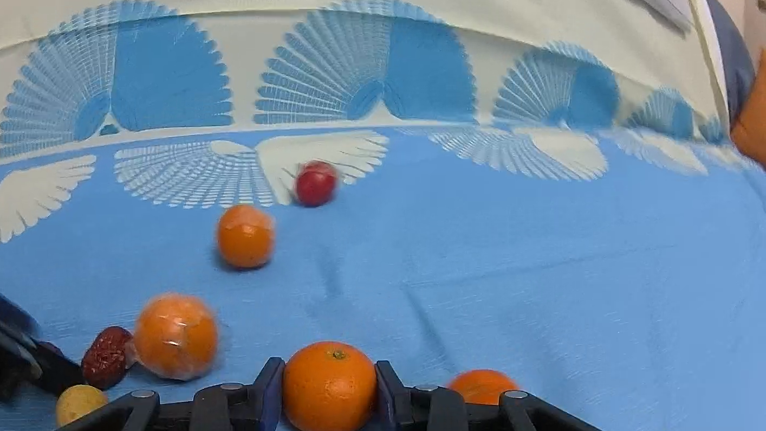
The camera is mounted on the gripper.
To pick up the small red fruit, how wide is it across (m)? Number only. 0.031
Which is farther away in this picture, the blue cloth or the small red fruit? small red fruit
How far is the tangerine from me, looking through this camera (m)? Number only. 0.123
